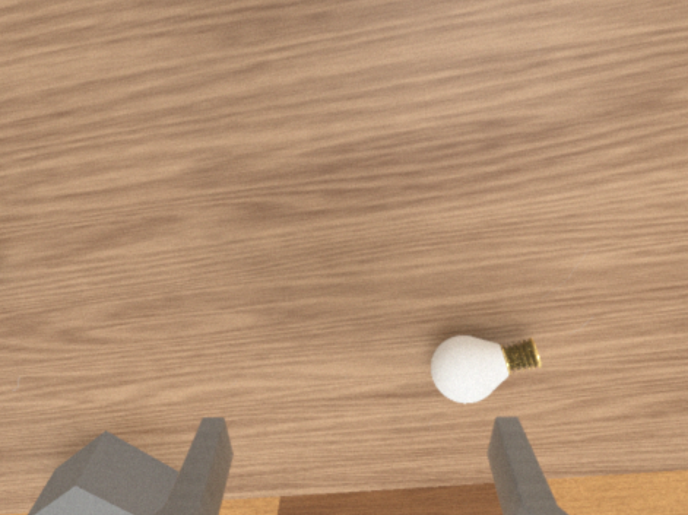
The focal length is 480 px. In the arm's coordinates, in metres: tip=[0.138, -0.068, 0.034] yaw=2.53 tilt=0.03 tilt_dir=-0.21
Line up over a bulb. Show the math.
Bulb: at (478, 365)
Where the gripper would land: (363, 265)
Gap right in the picture ≈ 0.048 m
Gap up in the picture ≈ -0.034 m
Picture right, in the arm's axes = (cos(yaw), sin(yaw)) = (cos(2.53), sin(2.53)) = (-0.819, 0.574)
Picture up, in the arm's axes = (-sin(yaw), cos(yaw)) = (-0.574, -0.819)
Move = gap right × picture right + gap up × picture up = 0.048 × (-0.819, 0.574) + (-0.034) × (-0.574, -0.819) = (-0.020, 0.055) m
New position = tip + move = (0.138, -0.068) + (-0.020, 0.055) = (0.118, -0.013) m
Distance to move = √((-0.020)² + 0.055²) = 0.059 m
Lined up before the move (within 0.02 m)? 0.059 ≥ 0.02, so no
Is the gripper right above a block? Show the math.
Block: at (101, 495)
Where the gripper would land: (363, 265)
Gap right in the picture ≈ -0.137 m
Gap up in the picture ≈ -0.124 m
Picture right, in the arm's axes = (cos(yaw), sin(yaw)) = (cos(2.53), sin(2.53)) = (-0.819, 0.574)
Picture up, in the arm's axes = (-sin(yaw), cos(yaw)) = (-0.574, -0.819)
Move = gap right × picture right + gap up × picture up = -0.137 × (-0.819, 0.574) + (-0.124) × (-0.574, -0.819) = (0.183, 0.023) m
New position = tip + move = (0.138, -0.068) + (0.183, 0.023) = (0.321, -0.045) m
Distance to move = √(0.183² + 0.023²) = 0.184 m
Lined up (within 0.02 m)? 0.184 ≥ 0.02, so no
